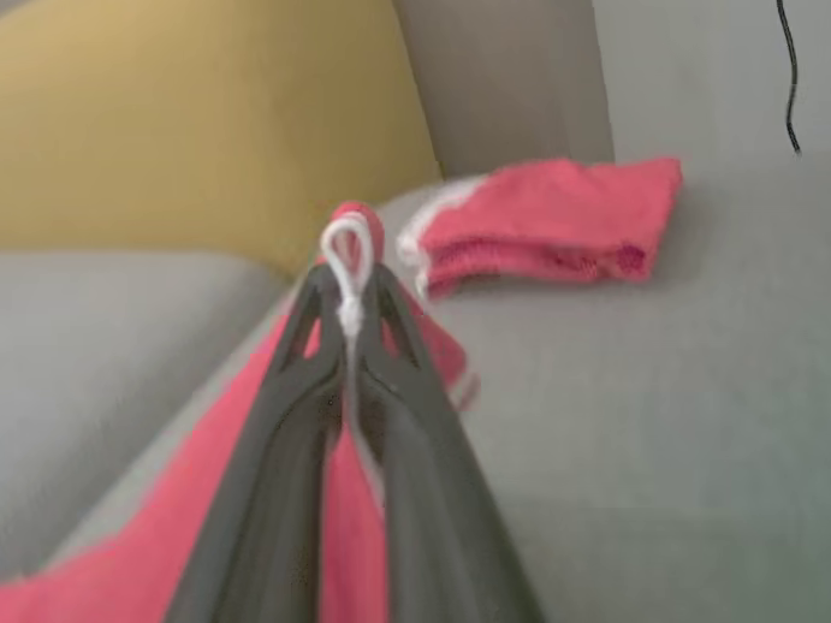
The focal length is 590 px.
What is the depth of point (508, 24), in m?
0.741
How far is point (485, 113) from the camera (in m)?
0.823
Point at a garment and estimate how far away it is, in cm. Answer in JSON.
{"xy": [557, 219], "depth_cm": 35.4}
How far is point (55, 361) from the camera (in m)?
0.552
